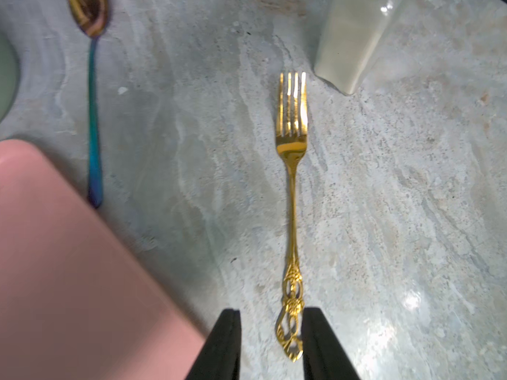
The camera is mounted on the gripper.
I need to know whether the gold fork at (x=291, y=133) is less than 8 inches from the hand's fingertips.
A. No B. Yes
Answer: B. Yes
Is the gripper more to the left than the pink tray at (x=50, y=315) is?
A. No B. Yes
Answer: A. No
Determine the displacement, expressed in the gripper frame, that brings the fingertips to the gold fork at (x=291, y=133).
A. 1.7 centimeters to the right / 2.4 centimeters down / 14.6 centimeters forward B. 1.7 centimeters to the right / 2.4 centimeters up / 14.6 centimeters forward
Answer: B. 1.7 centimeters to the right / 2.4 centimeters up / 14.6 centimeters forward
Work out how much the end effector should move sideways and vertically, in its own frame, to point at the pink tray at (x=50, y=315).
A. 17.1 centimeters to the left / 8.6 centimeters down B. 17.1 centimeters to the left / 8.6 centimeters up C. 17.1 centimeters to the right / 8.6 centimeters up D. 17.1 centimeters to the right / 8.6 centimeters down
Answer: A. 17.1 centimeters to the left / 8.6 centimeters down
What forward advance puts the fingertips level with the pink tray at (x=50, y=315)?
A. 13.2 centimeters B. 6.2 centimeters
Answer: B. 6.2 centimeters
